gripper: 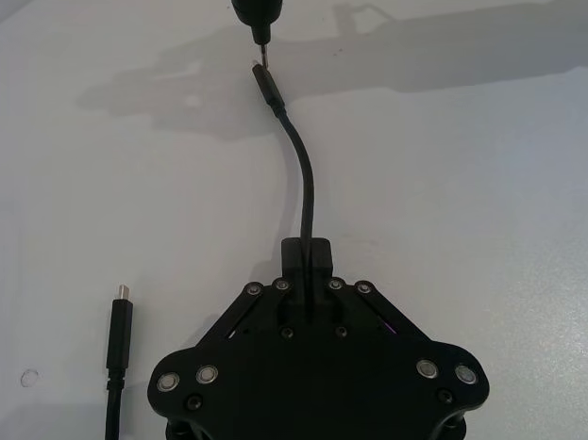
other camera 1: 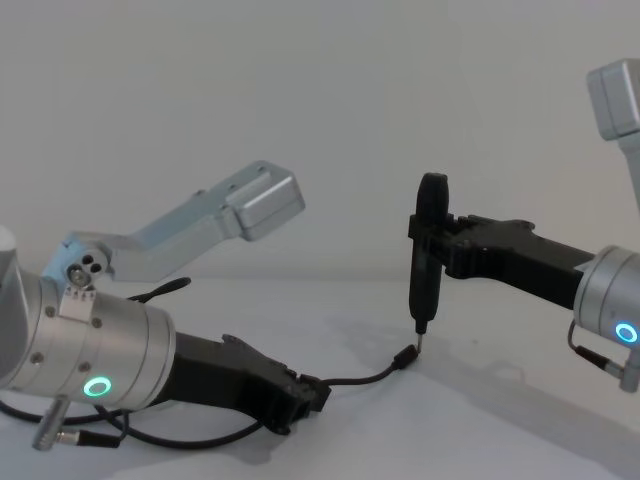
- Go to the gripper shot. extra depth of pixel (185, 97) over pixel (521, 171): 6.1cm
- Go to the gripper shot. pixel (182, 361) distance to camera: 10.6cm
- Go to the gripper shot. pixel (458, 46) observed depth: 23.4cm
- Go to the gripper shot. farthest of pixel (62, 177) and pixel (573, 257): pixel (62, 177)
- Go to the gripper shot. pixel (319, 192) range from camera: 20.3cm
